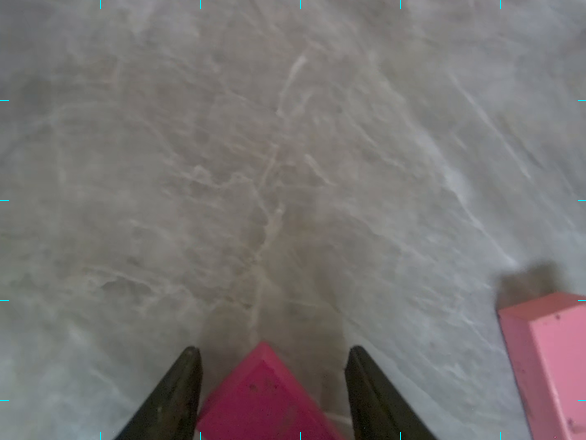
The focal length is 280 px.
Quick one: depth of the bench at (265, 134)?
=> About 4.3 inches
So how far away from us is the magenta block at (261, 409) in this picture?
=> About 3.4 inches
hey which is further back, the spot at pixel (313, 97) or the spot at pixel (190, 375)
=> The spot at pixel (313, 97)
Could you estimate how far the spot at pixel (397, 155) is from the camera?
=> About 4.6 inches
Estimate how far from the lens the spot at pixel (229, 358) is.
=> About 3.9 inches
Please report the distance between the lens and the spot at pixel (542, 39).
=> About 5.2 inches
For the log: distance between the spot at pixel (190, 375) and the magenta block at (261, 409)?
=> About 0.9 inches
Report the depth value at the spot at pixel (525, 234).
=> About 4.8 inches
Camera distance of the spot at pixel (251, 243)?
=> About 4.1 inches
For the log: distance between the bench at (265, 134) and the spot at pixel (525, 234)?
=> About 4.5 inches
